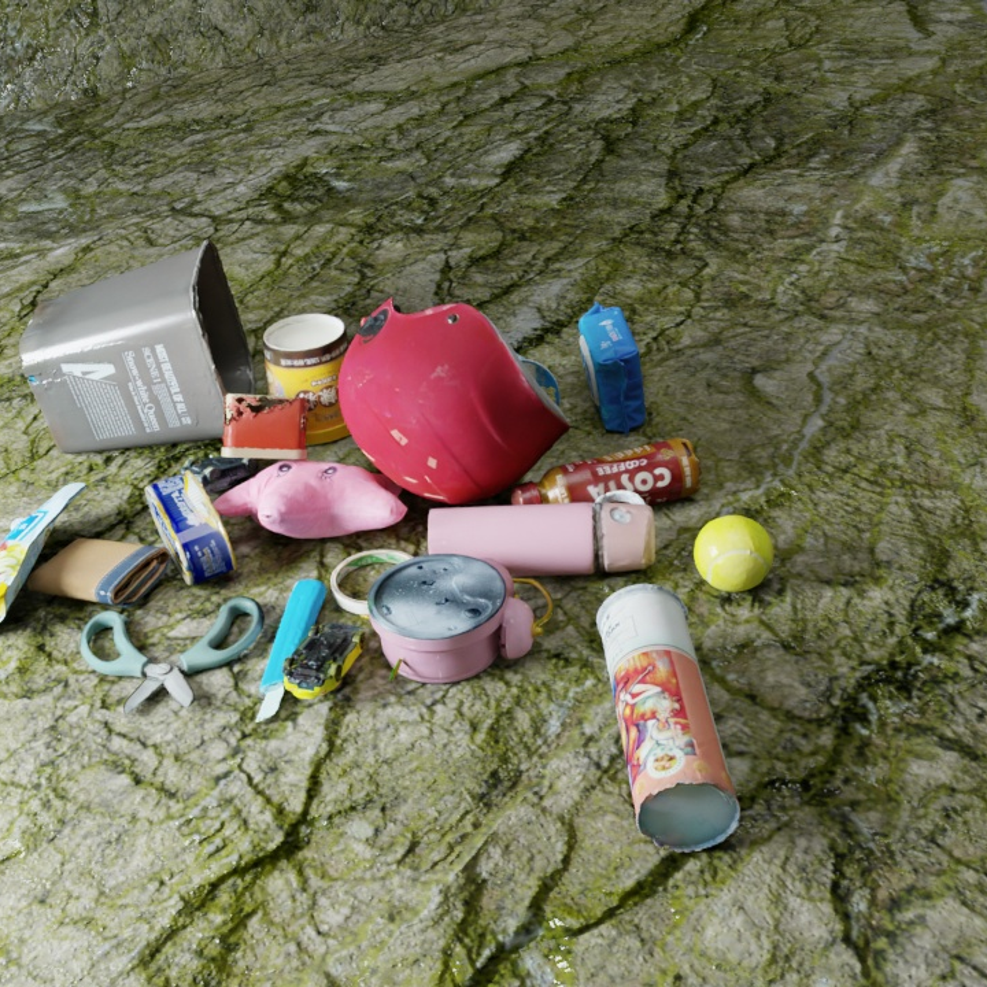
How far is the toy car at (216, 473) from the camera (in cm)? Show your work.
Opposite edges: (185, 468), (255, 468)
Physical span across the view ≈ 7.5 cm
Span in the image = 255 - 185 = 70 px
Focal length ≈ 1260 px
Distance = focal length * physical span / span in the image = 1260 * 7.5 / 70 = 135.0 cm
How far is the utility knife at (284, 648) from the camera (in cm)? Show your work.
Opposite edges: (315, 579), (255, 720)
Physical span across the view ≈ 13.4 cm
Span in the image = sqrt((315 - 255)^2 + (720 - 579)^2) = 153 px
Distance = focal length * physical span / span in the image = 1260 * 13.4 / 153 = 110.4 cm
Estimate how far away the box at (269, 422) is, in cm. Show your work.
Opposite edges: (223, 426), (305, 426)
Physical span across the view ≈ 8.4 cm
Span in the image = 305 - 223 = 82 px
Distance = focal length * physical span / span in the image = 1260 * 8.4 / 82 = 129.1 cm
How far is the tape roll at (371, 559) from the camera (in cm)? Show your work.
Opposite edges: (395, 549), (346, 611)
Physical span across the view ≈ 7.3 cm
Span in the image = sqrt((395 - 346)^2 + (611 - 549)^2) = 79 px
Distance = focal length * physical span / span in the image = 1260 * 7.3 / 79 = 116.4 cm
